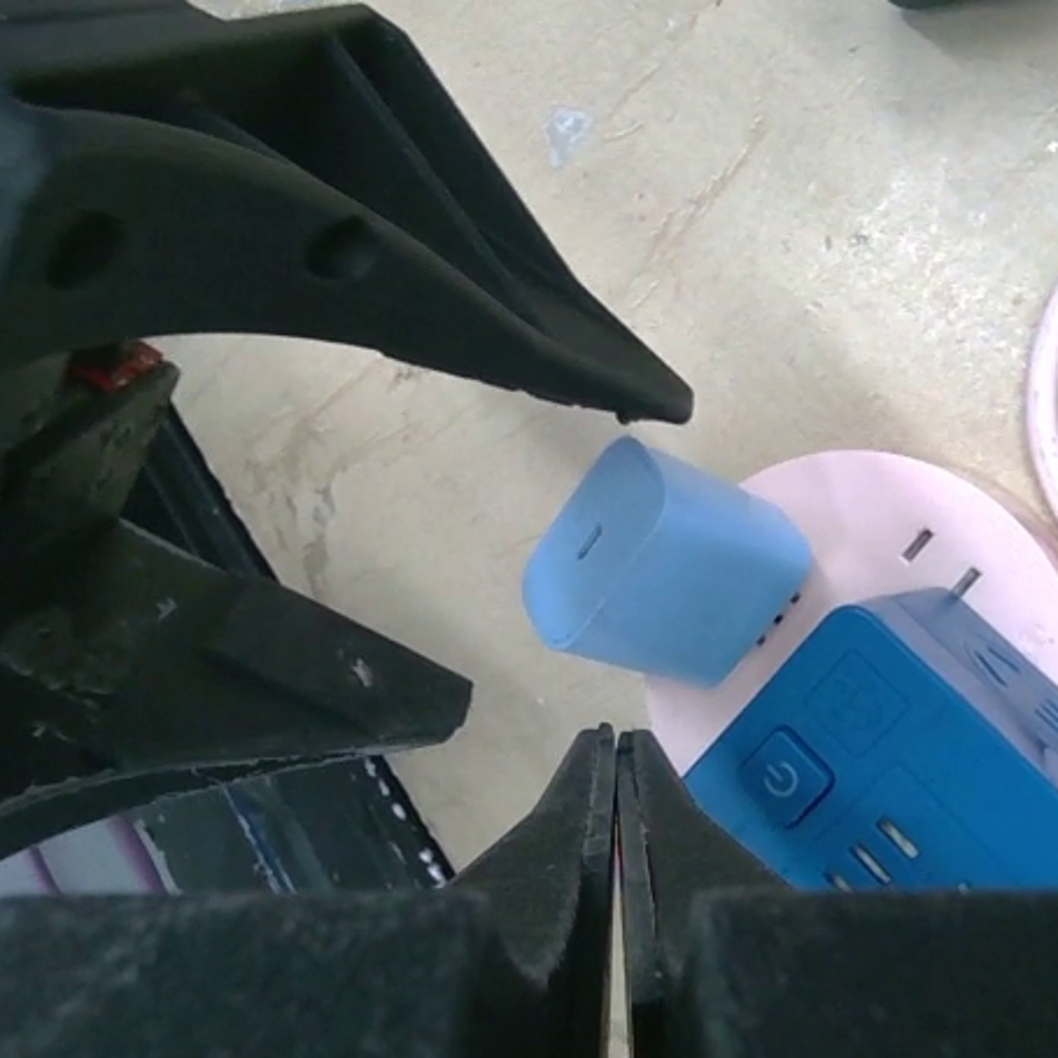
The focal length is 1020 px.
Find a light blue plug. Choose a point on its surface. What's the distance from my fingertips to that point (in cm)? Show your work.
Where the fingertips would meet: pixel (618, 752), depth ~ 14.8 cm
Light blue plug: pixel (672, 560), depth ~ 19.4 cm
Forward = object depth - fingertip depth = 19.4 - 14.8 = 4.6 cm
Right of the fingertips ~ 1.0 cm
Down from the fingertips ~ -2.9 cm
Total distance = sqrt(forward**2 + right**2 + down**2) = sqrt(4.6**2 + 1.0**2 + (-2.9)**2) = 5.5 cm
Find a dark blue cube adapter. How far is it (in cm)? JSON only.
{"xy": [912, 770], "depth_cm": 15.2}
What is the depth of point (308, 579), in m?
0.349
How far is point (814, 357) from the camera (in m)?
0.254
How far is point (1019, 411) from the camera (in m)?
0.230
